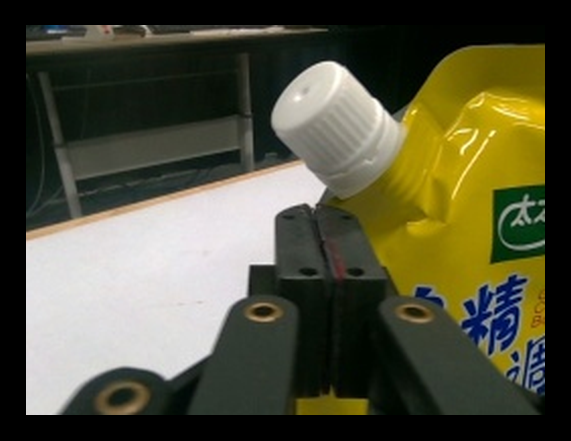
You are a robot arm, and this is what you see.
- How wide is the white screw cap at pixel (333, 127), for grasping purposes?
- Around 2.3cm across.
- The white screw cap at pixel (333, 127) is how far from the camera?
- 10.4cm from the camera.
